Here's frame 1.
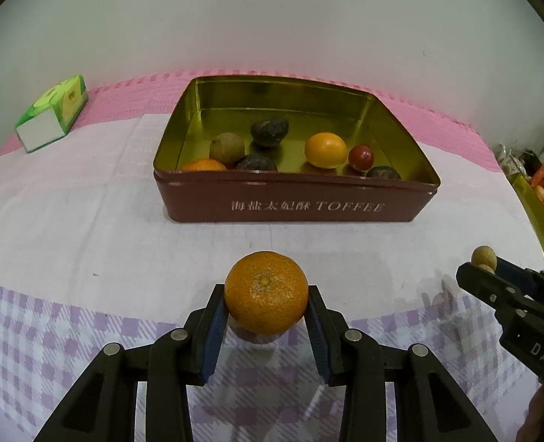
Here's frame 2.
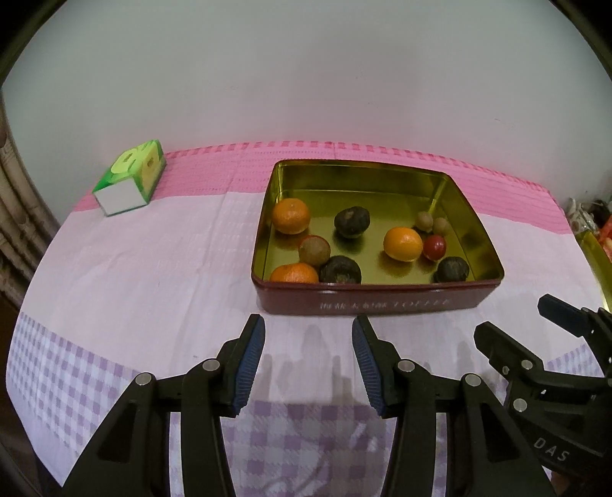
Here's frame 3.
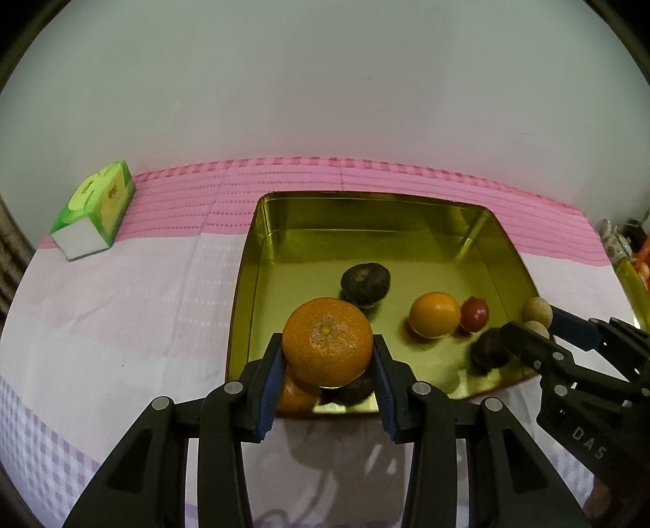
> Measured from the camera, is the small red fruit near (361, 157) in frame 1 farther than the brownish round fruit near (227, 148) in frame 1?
yes
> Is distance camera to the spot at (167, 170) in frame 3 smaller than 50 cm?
yes
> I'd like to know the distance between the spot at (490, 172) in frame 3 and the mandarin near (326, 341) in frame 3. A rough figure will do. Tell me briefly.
Best guess: 42 cm.
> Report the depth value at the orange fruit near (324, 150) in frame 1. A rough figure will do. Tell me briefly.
Somewhere near 20 cm.
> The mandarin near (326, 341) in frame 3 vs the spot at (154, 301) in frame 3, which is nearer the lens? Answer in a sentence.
It looks like the mandarin near (326, 341) in frame 3 is nearer.
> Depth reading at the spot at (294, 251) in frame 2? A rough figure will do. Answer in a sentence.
It's about 25 cm away.
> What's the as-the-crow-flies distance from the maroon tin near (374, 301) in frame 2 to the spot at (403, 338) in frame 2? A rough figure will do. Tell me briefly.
About 5 cm, straight-line.
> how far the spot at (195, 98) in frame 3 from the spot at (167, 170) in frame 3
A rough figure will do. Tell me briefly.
Around 13 cm.
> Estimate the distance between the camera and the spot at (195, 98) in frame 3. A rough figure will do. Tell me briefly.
About 25 cm.
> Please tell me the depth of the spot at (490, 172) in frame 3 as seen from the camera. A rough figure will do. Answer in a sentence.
Its depth is about 34 cm.
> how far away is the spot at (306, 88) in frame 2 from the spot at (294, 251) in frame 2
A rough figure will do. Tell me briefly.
Somewhere around 29 cm.
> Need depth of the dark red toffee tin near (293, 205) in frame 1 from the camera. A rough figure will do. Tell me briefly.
Estimated at 17 cm.
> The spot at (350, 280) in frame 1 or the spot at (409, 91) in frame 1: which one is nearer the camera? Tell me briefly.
Going with the spot at (350, 280) in frame 1.
